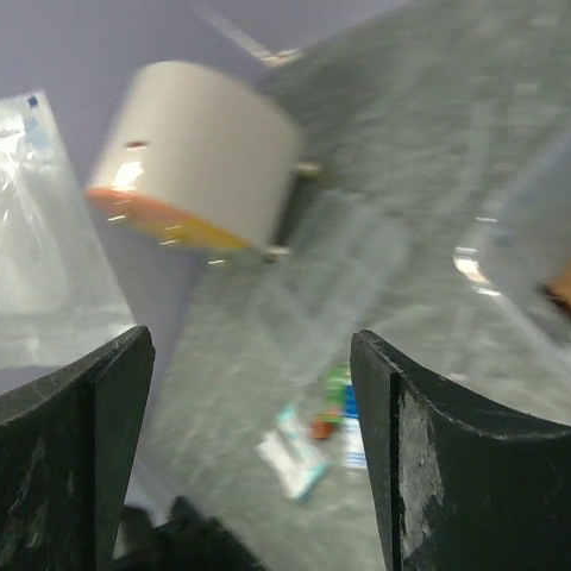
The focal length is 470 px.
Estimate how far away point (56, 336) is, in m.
0.191
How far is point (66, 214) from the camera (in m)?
0.175
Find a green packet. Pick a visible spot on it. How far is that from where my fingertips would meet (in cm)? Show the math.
Where the fingertips would meet: pixel (259, 335), depth: about 14.9 cm
Green packet: pixel (338, 380), depth: about 47.9 cm
Forward = object depth - fingertip depth = 47.9 - 14.9 = 33.0 cm
Right of the fingertips: about 7.4 cm
Down from the fingertips: about 8.3 cm
Distance = sqrt(forward^2 + right^2 + down^2) = sqrt(33.0^2 + 7.4^2 + 8.3^2) = 34.8 cm
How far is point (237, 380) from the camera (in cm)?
64.2
